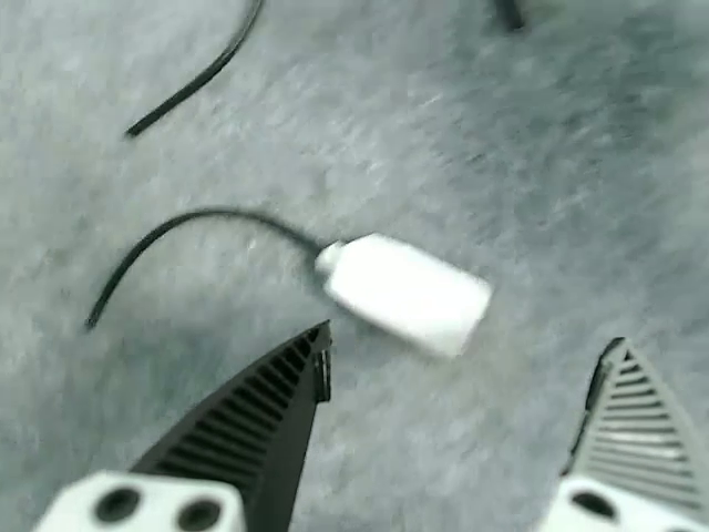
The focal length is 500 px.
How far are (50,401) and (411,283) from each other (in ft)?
0.56

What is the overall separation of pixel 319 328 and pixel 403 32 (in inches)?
4.65

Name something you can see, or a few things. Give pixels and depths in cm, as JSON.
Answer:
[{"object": "white oblong socket block", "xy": [404, 293], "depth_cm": 17.0}]

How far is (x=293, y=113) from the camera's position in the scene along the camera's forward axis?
190 millimetres

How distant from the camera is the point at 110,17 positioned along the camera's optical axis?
20.6 centimetres

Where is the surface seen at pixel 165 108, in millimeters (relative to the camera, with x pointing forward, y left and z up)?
(201, 76, 63)

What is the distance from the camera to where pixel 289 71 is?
190 millimetres

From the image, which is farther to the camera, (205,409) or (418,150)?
(418,150)

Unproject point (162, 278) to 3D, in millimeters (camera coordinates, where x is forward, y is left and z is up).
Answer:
(204, 78, -5)

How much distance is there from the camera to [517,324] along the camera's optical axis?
6.98 inches

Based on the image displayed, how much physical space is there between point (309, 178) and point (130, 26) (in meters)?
0.10

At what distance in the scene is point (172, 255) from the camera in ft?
0.67

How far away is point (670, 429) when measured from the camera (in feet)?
0.29

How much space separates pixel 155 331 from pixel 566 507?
0.18 metres

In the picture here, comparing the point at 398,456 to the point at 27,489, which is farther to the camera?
the point at 27,489

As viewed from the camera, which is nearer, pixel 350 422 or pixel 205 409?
pixel 205 409

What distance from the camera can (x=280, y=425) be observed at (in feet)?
0.29

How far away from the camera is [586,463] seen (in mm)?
83
